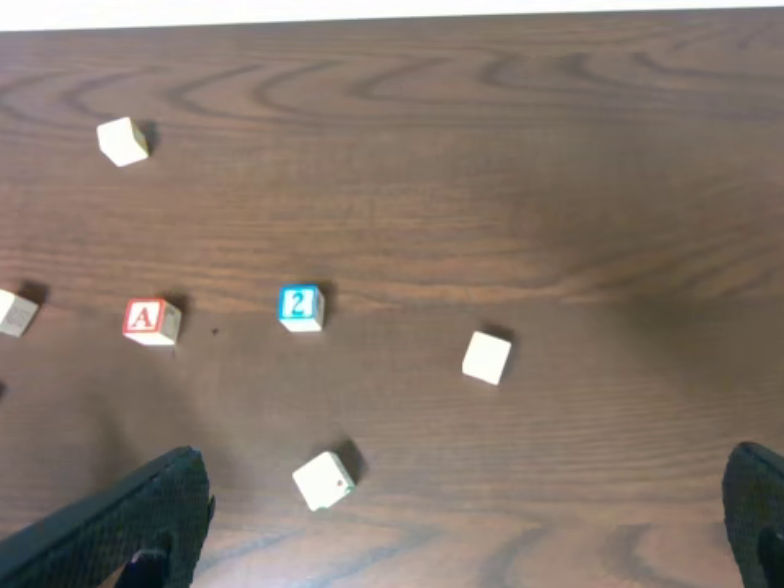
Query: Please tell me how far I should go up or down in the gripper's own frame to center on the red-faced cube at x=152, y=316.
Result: 0.126m down
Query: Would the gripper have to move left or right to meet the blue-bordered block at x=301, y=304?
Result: Left
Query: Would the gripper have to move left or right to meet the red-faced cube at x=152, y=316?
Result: Left
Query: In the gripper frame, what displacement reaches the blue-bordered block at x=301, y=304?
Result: 0.130m to the left, 0.119m down, 0.317m forward
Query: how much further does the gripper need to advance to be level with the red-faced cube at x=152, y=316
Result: Around 0.311m
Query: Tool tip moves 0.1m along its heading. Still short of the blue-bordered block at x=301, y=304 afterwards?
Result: Yes
